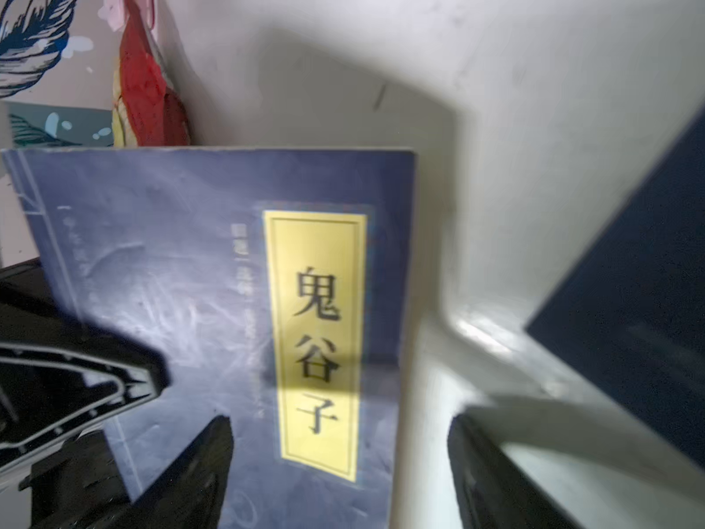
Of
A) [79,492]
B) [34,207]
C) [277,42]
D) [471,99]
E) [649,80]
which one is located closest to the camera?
[649,80]

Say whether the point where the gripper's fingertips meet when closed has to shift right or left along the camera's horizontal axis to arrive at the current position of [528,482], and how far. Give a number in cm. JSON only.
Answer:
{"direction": "right", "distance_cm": 4.3}

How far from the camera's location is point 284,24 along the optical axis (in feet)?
0.42

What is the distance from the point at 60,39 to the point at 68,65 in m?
0.03

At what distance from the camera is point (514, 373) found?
0.08 metres

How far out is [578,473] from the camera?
7.5 cm

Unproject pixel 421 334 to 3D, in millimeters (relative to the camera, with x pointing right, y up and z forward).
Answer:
(24, -22, 104)

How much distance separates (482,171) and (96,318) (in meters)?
0.14

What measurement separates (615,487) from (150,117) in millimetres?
302

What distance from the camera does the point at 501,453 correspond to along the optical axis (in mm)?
78

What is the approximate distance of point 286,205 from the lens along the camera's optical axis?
3.08 inches

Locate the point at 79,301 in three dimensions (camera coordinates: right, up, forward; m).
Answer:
(-0.103, -0.013, 0.108)

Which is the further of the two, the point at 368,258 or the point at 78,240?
the point at 78,240

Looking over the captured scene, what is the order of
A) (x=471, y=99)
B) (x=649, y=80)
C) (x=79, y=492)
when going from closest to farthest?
(x=649, y=80) < (x=471, y=99) < (x=79, y=492)

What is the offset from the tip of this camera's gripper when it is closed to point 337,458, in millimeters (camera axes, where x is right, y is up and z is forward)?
(-2, -14, 9)

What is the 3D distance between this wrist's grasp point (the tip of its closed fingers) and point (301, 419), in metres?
0.02

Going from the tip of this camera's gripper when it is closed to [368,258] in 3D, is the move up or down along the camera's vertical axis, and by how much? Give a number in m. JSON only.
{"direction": "up", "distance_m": 0.051}

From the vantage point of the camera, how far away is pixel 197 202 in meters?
0.09

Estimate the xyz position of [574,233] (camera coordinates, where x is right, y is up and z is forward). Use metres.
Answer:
(0.048, 0.006, 0.067)

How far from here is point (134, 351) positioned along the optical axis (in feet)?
0.37

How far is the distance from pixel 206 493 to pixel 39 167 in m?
0.11

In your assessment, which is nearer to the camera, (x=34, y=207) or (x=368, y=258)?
(x=368, y=258)

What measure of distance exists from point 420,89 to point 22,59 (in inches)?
21.20

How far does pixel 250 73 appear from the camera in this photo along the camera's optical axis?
0.517 ft

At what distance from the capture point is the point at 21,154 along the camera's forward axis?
3.59 inches
